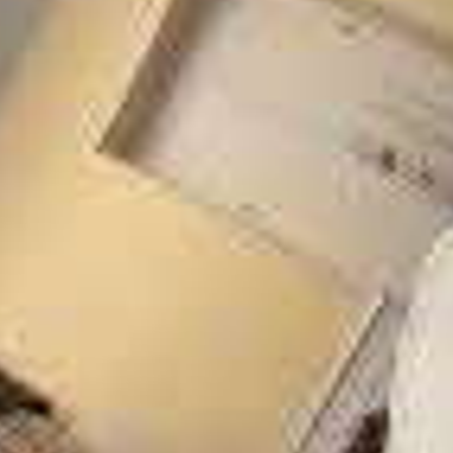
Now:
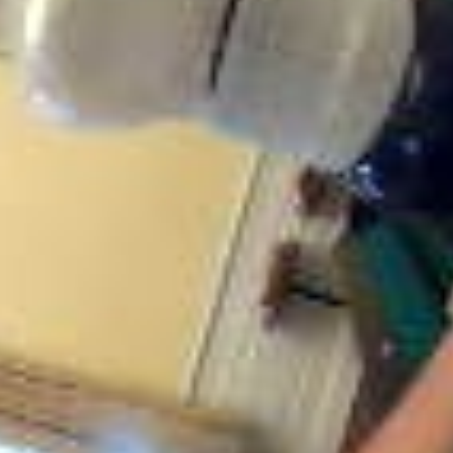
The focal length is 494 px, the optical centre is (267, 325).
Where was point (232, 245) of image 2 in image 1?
[325, 401]
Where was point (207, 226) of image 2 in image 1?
[304, 379]
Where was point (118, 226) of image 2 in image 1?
[223, 357]
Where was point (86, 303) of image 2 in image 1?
[173, 419]
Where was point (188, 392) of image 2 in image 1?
out of view
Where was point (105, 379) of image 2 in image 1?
out of view
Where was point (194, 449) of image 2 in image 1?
out of view
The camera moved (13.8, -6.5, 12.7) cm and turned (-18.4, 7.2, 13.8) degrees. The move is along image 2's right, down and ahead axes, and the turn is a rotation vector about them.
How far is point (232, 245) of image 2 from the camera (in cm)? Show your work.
In image 1: (325, 401)
Lens distortion: small
Without the rotation = (325, 401) rotated by (18.4, -7.2, -13.8) degrees = (260, 234)
Parallax in x = 260 - 232 = 28 px
Pixels from centre = 260 - 267 = -7 px
Depth = (focal length * move right - pixels from centre * move ahead) / parallax = (494 * 13.8 - (-7) * 12.7) / 28 = (6817.2 - (-88.9)) / 28 = 6906.1 / 28 = 246.6 cm
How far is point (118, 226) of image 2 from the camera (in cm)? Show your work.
In image 1: (223, 357)
Lens distortion: too large to triangulate
Depth by eye ~ 241.5 cm
